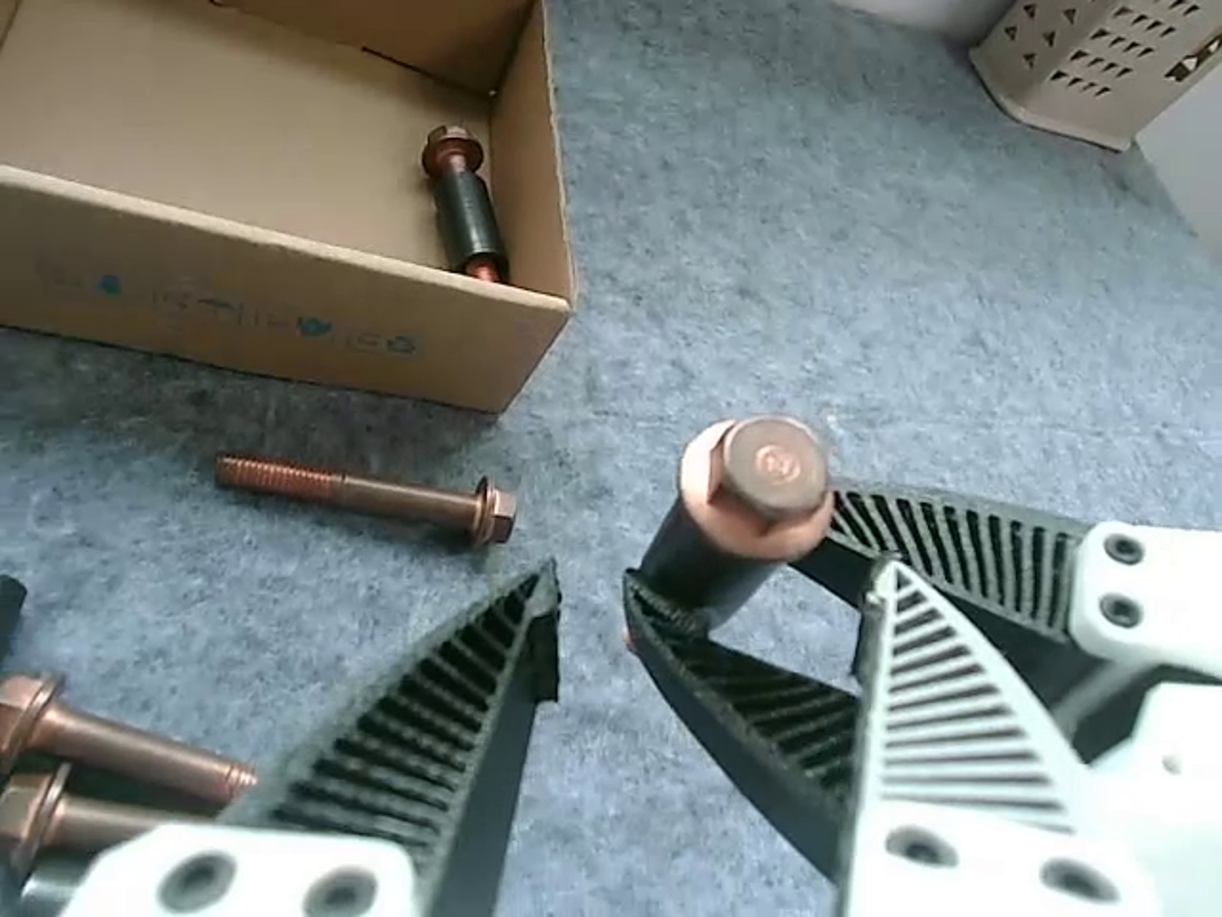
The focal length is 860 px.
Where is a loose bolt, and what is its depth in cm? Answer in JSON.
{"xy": [365, 493], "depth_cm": 22.1}
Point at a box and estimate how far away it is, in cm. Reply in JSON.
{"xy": [289, 316], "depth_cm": 21.4}
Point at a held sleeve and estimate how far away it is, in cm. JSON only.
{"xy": [697, 551], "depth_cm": 11.5}
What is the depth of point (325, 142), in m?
0.283
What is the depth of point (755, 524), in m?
0.108
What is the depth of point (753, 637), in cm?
26.1
